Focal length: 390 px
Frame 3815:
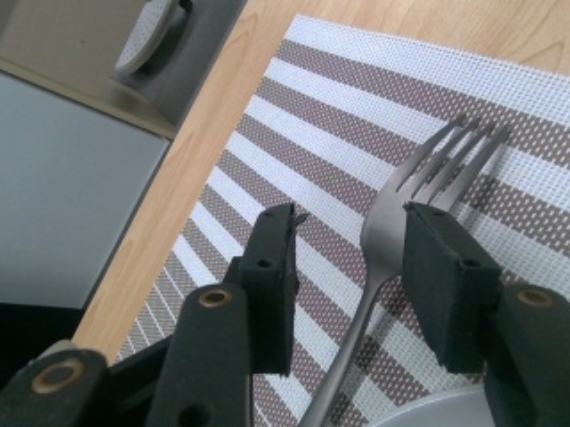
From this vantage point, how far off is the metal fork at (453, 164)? 11.1cm
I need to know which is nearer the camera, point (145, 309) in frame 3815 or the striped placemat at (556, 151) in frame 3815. the striped placemat at (556, 151) in frame 3815
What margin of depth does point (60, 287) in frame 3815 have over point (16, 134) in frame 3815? 28.8cm
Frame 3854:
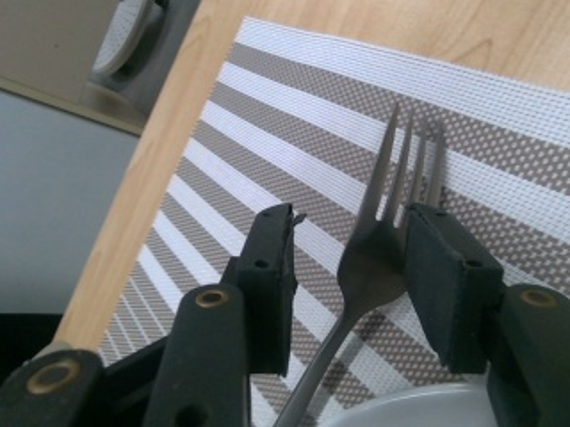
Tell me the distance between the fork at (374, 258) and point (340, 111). 6.9cm
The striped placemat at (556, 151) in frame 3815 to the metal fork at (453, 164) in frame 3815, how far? 3.1cm
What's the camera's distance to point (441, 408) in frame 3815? 9.8cm
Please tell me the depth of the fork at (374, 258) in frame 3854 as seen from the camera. 10.7cm
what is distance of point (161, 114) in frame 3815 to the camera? 158.0cm
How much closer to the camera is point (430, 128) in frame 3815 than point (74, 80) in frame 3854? 101.5cm
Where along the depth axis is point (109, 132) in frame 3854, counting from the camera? 124.9cm
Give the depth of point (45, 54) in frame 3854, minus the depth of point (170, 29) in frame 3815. -62.4cm
